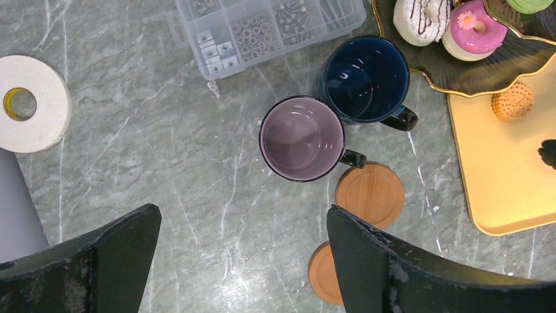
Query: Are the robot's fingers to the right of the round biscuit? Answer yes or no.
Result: No.
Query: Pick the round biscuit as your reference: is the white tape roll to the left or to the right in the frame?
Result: Left.
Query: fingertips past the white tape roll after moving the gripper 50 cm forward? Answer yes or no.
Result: Yes.
